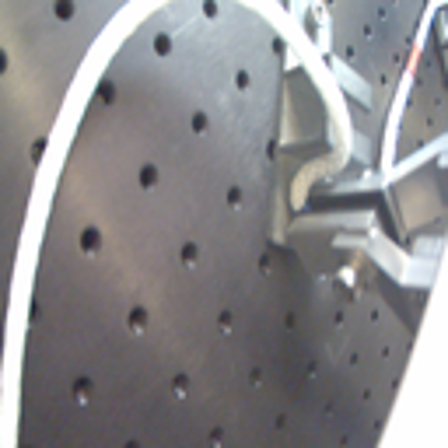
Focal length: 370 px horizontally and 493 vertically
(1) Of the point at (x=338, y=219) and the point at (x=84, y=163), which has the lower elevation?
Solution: the point at (x=84, y=163)
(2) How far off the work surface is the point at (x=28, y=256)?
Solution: 1.7 cm
